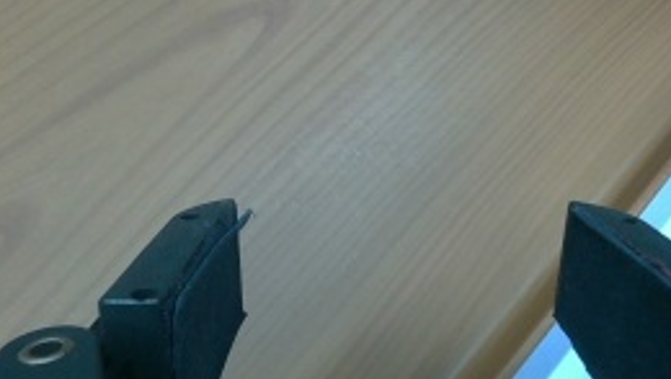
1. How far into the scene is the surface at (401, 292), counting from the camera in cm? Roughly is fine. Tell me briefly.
Roughly 14 centimeters from the viewpoint.
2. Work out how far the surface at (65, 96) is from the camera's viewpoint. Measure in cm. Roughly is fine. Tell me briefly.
17 centimeters or so.
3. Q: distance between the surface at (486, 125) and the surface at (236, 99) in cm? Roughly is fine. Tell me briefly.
Just about 7 centimeters.
